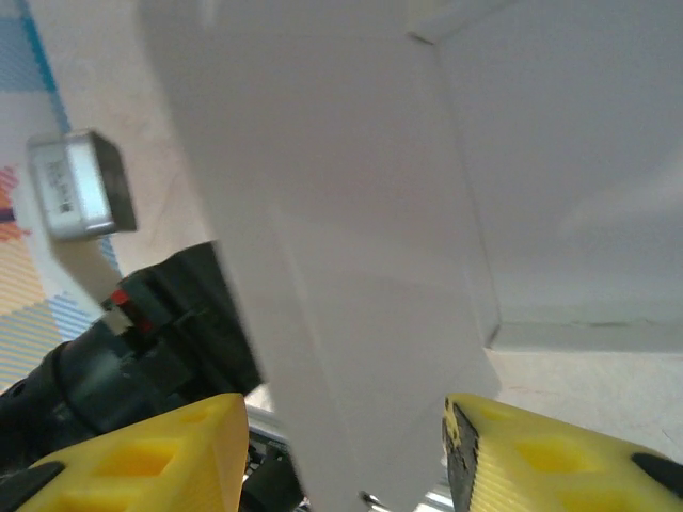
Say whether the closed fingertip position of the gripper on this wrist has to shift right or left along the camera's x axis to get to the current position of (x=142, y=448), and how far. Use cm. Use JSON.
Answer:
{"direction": "left", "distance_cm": 3.5}

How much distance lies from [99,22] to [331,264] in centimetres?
41.8

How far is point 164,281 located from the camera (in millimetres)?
162

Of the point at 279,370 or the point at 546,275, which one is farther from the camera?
the point at 546,275

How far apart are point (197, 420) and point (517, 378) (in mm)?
271

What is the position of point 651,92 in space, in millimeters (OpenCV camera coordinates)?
(155, -81, 204)

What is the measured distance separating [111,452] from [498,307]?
26.3cm

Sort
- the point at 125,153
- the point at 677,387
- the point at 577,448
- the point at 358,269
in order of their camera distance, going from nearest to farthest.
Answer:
1. the point at 577,448
2. the point at 358,269
3. the point at 677,387
4. the point at 125,153

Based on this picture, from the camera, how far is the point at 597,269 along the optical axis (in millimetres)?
243

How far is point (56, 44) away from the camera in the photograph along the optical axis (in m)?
0.477

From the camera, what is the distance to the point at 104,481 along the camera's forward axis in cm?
6.0

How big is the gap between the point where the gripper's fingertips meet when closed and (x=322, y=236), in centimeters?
9.5

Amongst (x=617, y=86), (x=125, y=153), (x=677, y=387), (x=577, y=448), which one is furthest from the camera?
(x=125, y=153)

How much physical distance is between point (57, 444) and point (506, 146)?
0.881ft

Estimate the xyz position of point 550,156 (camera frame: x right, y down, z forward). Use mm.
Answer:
(122, -58, 238)

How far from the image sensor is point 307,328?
0.165m

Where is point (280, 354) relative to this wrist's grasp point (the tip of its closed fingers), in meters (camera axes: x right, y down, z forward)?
(-0.022, 0.000, 0.060)

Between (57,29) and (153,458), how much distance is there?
22.32 inches

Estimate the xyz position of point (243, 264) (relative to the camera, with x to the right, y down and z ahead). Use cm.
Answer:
(-3.2, 0.2, 14.6)

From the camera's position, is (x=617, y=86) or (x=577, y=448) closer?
(x=577, y=448)

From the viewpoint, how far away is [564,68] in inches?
8.67

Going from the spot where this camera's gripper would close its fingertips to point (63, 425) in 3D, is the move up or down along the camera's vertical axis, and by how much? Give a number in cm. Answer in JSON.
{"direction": "down", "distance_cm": 3.2}

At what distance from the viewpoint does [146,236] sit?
503 millimetres

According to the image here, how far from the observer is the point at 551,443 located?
0.070 metres

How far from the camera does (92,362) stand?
0.169 m

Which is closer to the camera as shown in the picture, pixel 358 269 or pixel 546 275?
pixel 358 269

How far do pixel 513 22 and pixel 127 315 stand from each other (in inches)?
9.48
